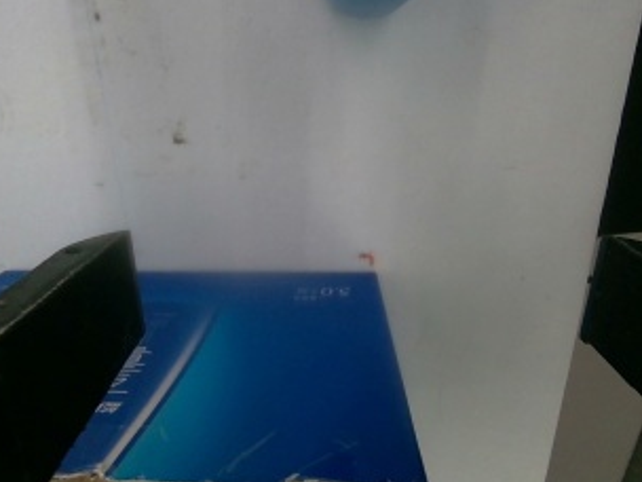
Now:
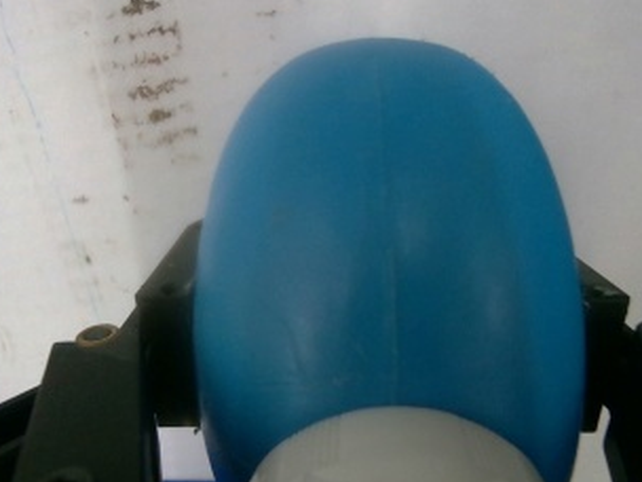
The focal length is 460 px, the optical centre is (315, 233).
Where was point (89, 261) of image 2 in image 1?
[98, 18]
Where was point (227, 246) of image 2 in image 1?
moved
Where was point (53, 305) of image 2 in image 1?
[57, 67]
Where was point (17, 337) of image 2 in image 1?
[17, 103]
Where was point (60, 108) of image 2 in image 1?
out of view
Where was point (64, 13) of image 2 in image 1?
out of view
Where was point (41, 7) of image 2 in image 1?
out of view
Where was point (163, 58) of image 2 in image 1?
out of view
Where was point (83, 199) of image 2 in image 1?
out of view
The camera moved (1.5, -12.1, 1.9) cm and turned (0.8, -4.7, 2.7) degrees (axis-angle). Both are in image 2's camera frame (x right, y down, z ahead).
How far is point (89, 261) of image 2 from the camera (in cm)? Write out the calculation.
Same point in image 1: (98, 18)
Lens distortion: small
Without the rotation = (98, 18) rotated by (-0.8, 4.7, -2.7) degrees = (134, 42)
Disparity in y = 42 - 261 = -219 px
Pixels from centre = 42 - 233 = -191 px
Depth = (focal length * move down - pixels from centre * move ahead) / disparity = (460 * (-12.1) - (-191) * 1.9) / (-219) = (-5566 - (-362.9)) / (-219) = -5203.1 / (-219) = 23.8 cm
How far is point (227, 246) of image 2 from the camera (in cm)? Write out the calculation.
Same point in image 1: it moved, so can't triangulate
Estimated depth ~ 7.1 cm
